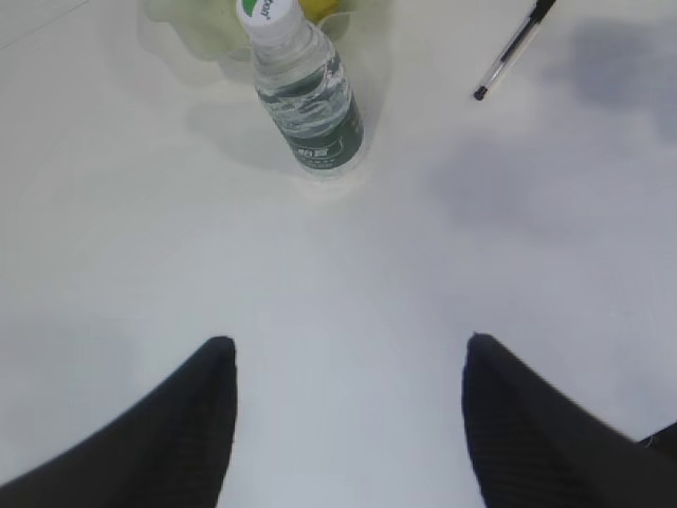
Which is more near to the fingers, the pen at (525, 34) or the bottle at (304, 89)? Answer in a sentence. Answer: My pick is the bottle.
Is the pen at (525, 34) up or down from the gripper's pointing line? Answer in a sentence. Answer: Go up.
